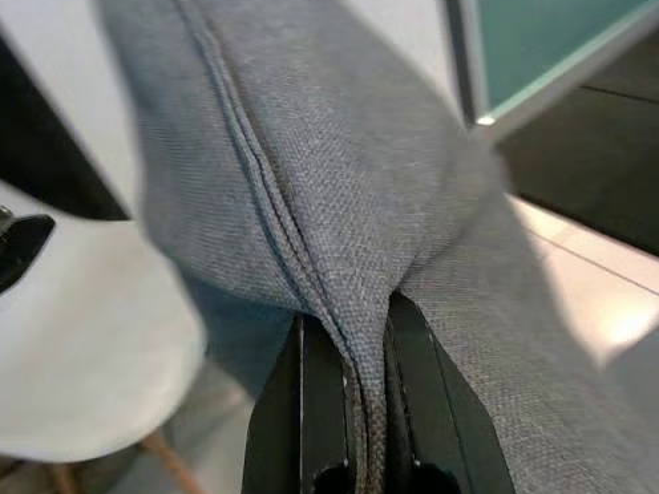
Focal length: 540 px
(1) Estimate depth: the pillow at (283, 170). No need to be exact.
Solution: It's 10 centimetres away.
(2) Estimate depth: point (303, 368). No need to be exact.
Solution: It's 8 centimetres away.
(3) Estimate depth: point (633, 298). No need to be exact.
Solution: It's 95 centimetres away.
(4) Estimate depth: point (263, 392). No need to be exact.
Solution: It's 8 centimetres away.
(5) Estimate depth: point (455, 133). No need to be exact.
Solution: It's 16 centimetres away.
(6) Estimate depth: point (385, 146). No need to be exact.
Solution: It's 12 centimetres away.
(7) Taking depth into account, what's the distance between the pillow at (283, 170) and point (234, 67)? No need to be exact.
Solution: About 3 centimetres.
(8) Could you estimate how far point (561, 420) is from the camera? No need to be exact.
Solution: Estimated at 11 centimetres.
